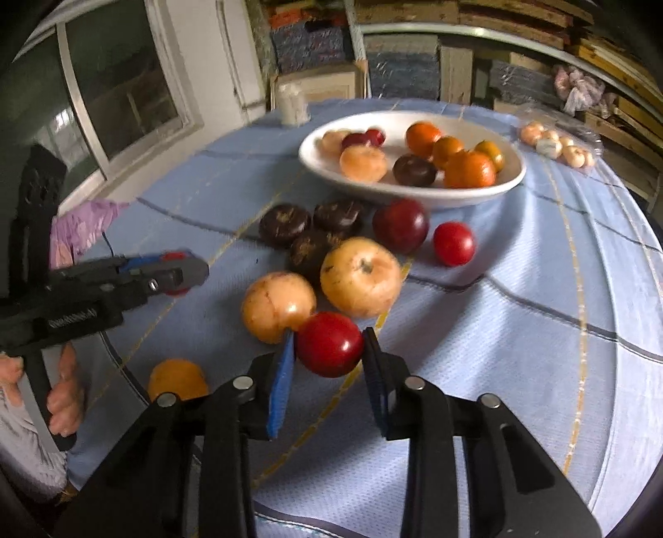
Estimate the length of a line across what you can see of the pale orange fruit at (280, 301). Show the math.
True size ≈ 4.4 cm
Edge pixels: (246, 327), (307, 281)
Apparent size = √((307 − 246)² + (327 − 281)²) = 76 px
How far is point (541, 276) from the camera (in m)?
0.145
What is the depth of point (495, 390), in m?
0.106
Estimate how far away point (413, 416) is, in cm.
6.7
